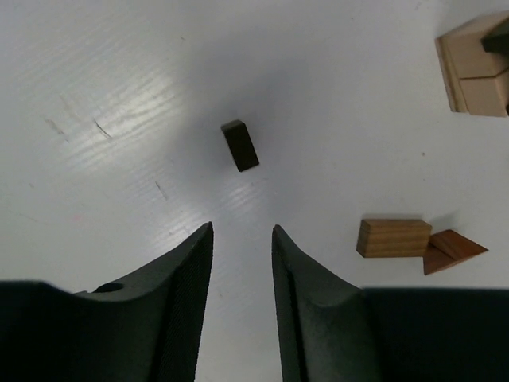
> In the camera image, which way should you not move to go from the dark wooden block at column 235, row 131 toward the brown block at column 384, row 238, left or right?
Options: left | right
left
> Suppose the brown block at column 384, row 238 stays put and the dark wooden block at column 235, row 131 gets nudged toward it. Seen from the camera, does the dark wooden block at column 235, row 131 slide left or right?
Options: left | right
right
